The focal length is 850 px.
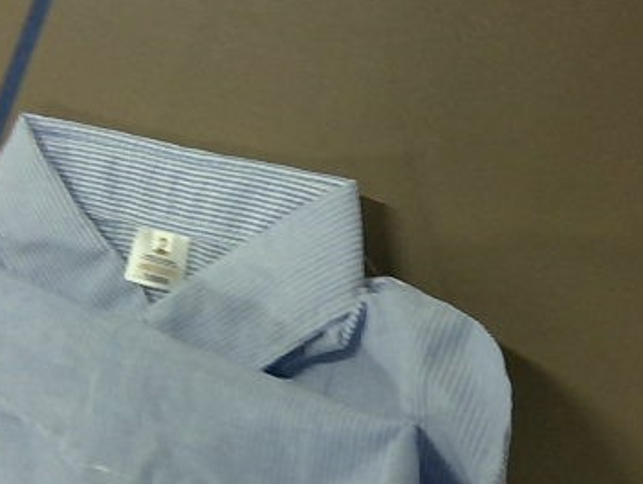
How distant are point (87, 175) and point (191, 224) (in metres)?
0.056

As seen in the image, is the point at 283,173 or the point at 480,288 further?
the point at 283,173

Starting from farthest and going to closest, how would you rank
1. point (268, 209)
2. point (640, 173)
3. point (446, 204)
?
point (268, 209) → point (446, 204) → point (640, 173)

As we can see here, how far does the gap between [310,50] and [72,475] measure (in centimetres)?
20.8

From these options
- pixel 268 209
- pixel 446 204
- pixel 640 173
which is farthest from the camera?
pixel 268 209

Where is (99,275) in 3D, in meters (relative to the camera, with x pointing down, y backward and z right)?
(0.014, -0.355, -0.093)

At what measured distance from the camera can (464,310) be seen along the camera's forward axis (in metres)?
0.313

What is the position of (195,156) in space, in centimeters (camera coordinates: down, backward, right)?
(-3.4, -34.0, -5.1)

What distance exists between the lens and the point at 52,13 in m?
0.379

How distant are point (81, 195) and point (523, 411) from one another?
20.1 cm

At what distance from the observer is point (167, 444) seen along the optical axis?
339 mm

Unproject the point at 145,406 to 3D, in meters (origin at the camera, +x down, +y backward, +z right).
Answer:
(0.066, -0.342, -0.071)

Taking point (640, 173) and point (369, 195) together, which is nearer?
point (640, 173)

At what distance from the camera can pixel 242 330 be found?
335mm

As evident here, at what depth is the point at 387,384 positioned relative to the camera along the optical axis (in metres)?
0.305

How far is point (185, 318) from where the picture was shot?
1.129 feet

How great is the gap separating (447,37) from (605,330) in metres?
0.122

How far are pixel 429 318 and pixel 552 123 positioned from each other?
0.084 meters

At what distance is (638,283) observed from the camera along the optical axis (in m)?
0.293

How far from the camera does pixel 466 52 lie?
1.036ft

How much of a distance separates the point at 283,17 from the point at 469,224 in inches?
4.44

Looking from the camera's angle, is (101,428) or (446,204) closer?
(446,204)

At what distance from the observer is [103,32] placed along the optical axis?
36.9cm
